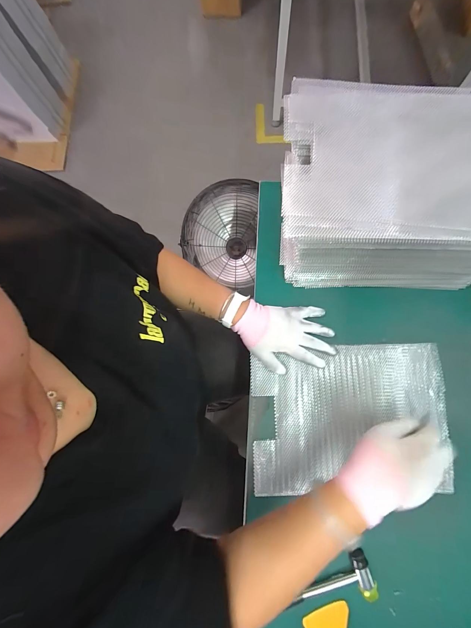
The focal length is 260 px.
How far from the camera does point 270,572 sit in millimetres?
256

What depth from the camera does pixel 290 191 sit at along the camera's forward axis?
15.55 inches

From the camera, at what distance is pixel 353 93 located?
42.8 centimetres

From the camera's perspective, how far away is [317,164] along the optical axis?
0.406m

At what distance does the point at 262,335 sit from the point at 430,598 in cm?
48.5

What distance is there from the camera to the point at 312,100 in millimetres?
431

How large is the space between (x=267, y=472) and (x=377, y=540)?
20.1 centimetres

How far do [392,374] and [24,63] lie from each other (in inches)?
86.52

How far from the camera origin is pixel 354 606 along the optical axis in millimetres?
353

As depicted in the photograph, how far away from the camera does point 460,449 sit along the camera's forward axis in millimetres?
405

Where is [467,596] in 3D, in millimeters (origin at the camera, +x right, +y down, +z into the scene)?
(360, 438, 350)

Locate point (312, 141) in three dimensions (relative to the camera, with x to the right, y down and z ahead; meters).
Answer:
(0.121, -0.265, 0.417)

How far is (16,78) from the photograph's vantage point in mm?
1478

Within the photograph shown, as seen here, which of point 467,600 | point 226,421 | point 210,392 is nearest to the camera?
point 467,600

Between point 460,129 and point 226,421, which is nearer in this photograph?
point 460,129

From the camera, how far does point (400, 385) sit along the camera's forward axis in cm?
43.2

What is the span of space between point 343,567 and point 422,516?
6.04 inches

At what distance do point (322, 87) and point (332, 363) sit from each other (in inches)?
17.83

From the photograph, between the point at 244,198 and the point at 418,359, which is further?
the point at 244,198

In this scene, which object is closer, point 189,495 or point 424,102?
point 424,102

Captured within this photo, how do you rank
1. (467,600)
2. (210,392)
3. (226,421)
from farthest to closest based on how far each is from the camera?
1. (226,421)
2. (210,392)
3. (467,600)

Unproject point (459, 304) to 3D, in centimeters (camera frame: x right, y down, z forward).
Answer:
(41.8, -1.4, 46.2)
